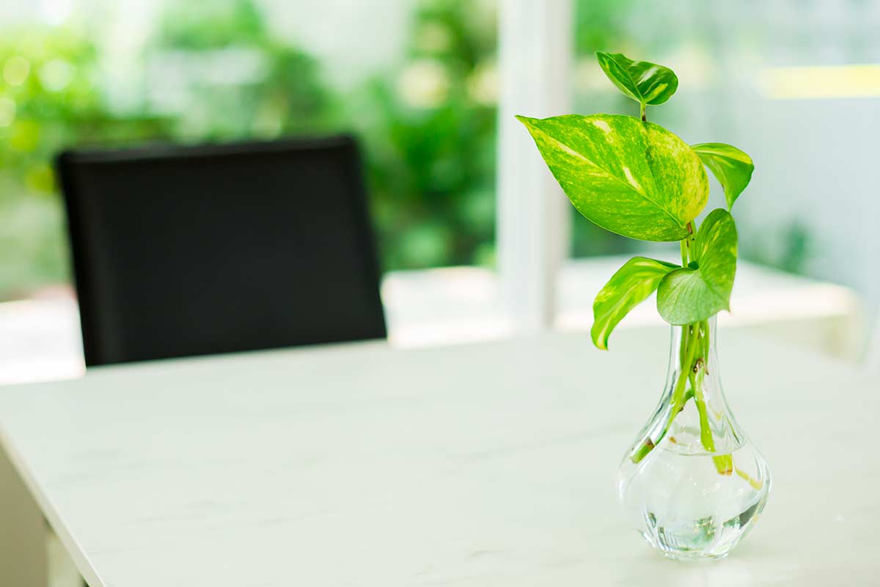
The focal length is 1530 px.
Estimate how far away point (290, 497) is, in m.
0.969
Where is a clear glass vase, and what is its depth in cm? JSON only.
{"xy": [692, 459], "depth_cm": 84.3}
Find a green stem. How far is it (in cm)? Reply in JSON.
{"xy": [676, 394], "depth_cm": 84.8}
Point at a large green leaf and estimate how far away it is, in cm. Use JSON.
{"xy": [624, 172], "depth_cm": 80.2}
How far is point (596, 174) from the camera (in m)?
0.804
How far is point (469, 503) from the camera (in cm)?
95.6
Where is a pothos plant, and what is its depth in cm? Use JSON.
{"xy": [654, 210], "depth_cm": 80.6}
